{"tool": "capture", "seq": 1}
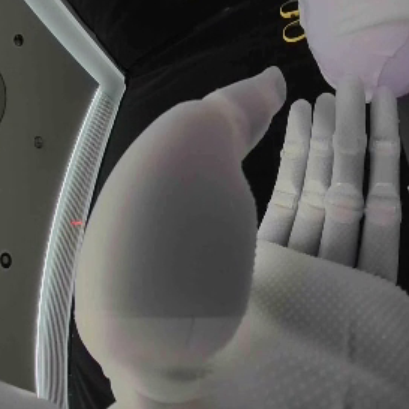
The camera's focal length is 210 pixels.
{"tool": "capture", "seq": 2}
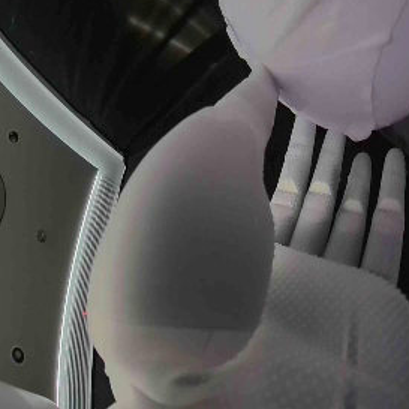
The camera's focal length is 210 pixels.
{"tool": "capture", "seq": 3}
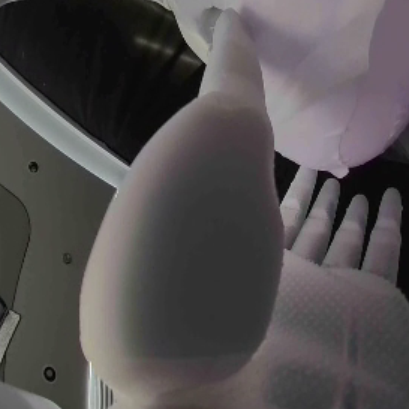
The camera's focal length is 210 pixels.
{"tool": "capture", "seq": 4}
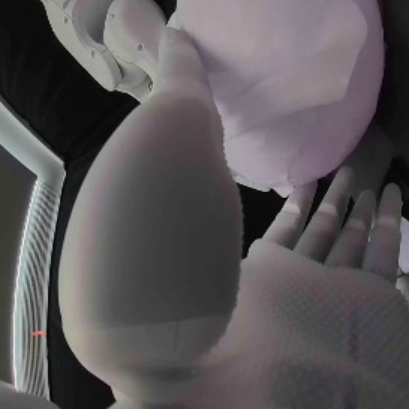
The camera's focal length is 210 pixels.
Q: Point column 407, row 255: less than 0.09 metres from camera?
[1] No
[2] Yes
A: 1
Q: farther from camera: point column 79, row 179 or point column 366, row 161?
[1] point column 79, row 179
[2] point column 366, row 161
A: 1
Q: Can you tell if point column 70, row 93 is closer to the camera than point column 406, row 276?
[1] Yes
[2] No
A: 2
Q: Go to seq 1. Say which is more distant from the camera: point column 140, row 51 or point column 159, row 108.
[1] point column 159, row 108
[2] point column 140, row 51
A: 2
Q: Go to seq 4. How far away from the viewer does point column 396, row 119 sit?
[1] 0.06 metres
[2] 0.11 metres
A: 2
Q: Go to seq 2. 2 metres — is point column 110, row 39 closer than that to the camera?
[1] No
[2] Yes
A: 2
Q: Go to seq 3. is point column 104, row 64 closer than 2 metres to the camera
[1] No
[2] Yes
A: 2
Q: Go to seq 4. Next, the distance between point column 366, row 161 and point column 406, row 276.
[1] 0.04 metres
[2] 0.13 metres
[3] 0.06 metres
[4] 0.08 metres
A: 2
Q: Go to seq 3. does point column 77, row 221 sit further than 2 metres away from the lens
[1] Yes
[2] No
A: 2
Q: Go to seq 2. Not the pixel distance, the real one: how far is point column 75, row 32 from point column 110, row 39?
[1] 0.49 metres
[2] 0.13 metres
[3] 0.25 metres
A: 3
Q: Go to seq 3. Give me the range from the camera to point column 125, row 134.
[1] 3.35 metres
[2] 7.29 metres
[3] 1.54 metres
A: 3
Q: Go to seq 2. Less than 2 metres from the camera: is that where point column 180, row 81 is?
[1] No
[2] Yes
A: 2
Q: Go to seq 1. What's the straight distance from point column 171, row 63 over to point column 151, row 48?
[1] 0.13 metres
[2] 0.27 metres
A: 2
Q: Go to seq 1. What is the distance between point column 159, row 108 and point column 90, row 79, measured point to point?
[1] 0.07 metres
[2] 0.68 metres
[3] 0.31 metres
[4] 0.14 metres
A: 2
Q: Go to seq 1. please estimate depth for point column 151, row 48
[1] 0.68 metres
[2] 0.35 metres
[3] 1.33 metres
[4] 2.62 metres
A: 3
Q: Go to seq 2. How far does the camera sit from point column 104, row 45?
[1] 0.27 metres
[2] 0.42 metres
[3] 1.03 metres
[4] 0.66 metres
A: 3
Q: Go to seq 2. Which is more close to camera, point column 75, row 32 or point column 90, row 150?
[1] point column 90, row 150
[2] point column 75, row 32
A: 2
